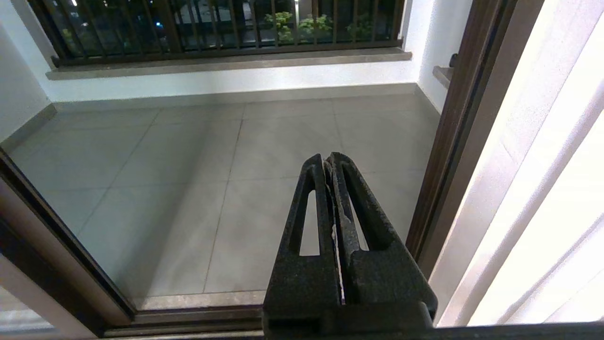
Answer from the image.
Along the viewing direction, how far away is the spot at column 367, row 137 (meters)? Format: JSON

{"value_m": 1.49}

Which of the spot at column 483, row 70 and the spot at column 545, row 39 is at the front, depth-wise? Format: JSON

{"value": "spot at column 545, row 39"}

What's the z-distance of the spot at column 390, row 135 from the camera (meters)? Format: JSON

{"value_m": 1.49}

